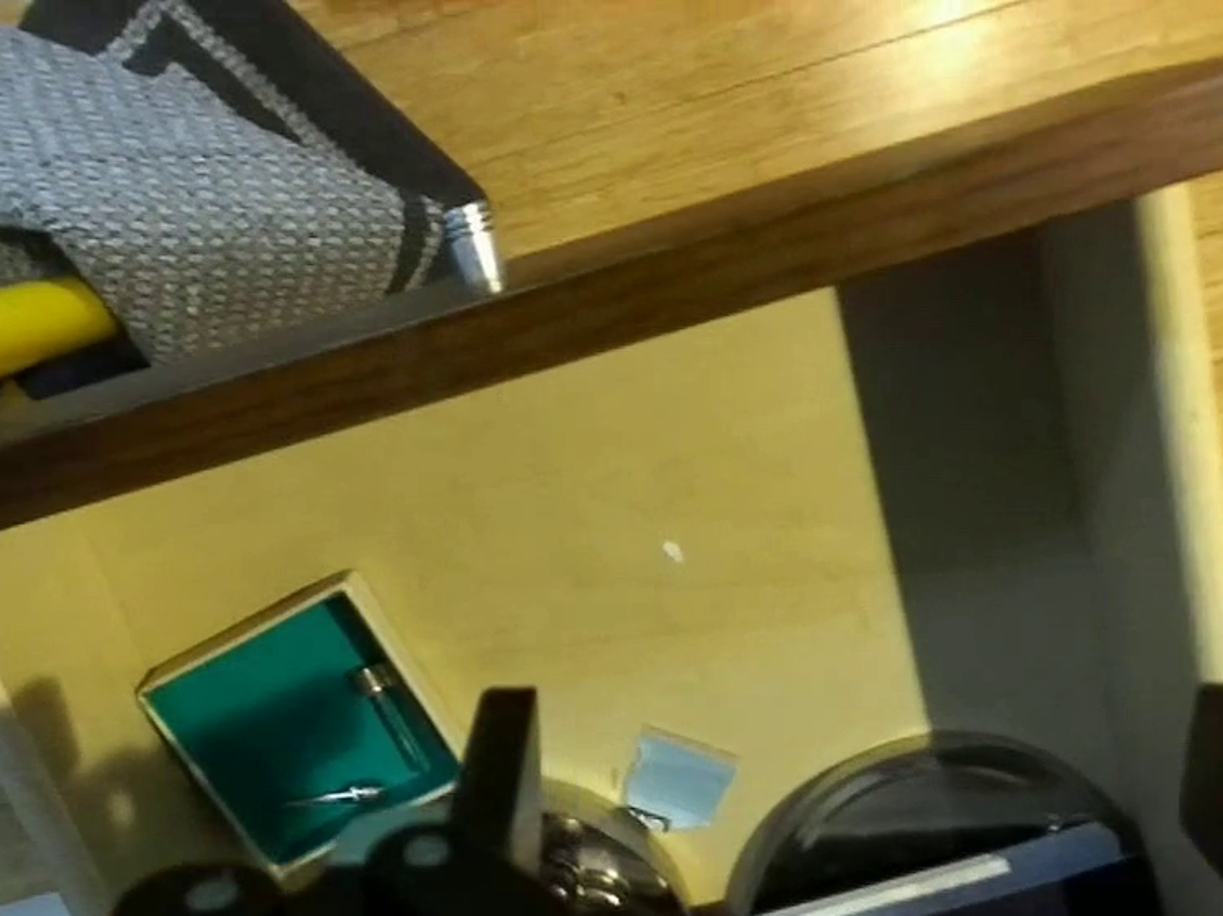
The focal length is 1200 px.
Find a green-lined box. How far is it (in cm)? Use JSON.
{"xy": [286, 723], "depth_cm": 36.1}
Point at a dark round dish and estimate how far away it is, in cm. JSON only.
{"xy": [958, 803], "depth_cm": 37.8}
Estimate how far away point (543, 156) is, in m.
1.47
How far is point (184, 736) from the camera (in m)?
0.36
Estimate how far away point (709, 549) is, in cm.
35.0
